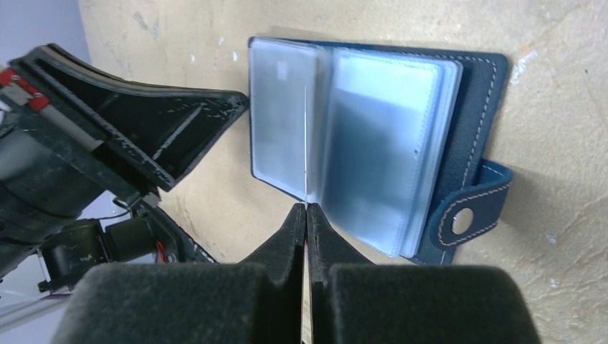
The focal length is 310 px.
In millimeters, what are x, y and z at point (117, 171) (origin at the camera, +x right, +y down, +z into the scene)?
(-115, -3, 185)

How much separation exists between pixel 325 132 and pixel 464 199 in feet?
0.28

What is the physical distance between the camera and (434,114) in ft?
0.41

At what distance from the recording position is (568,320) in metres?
0.12

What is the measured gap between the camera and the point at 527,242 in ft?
0.41

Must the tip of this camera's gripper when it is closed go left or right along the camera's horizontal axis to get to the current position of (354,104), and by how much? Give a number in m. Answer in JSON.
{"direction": "right", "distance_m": 0.024}

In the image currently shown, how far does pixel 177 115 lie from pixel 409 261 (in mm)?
169

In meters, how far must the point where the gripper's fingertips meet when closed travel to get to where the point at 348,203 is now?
0.03

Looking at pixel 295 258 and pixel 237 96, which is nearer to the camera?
pixel 295 258

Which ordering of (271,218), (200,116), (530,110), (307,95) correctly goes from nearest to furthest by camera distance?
(530,110), (307,95), (200,116), (271,218)

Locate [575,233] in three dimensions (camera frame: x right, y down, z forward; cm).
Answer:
(9.8, 2.1, 11.3)

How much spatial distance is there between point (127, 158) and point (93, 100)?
1.41 inches

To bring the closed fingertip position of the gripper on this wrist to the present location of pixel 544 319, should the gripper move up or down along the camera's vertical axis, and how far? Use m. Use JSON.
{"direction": "down", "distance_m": 0.044}

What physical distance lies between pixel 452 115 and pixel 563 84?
3.6 cm

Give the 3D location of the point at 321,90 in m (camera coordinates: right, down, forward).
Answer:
(0.006, -0.046, 0.164)

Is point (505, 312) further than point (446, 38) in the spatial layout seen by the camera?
No

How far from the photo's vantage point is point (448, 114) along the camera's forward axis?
4.82 inches

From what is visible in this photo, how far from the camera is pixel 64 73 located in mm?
159

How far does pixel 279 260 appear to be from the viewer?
0.08m

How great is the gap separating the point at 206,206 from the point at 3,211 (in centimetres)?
19.2

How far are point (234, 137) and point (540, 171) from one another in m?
0.22

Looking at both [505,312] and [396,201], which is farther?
[396,201]

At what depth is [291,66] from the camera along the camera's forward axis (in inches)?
6.75

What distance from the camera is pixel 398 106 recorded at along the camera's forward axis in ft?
0.44

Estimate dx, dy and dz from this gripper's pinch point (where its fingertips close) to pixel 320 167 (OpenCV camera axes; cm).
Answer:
(0.8, -2.1, 3.1)

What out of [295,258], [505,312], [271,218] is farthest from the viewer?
[271,218]

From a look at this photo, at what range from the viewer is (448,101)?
121 mm
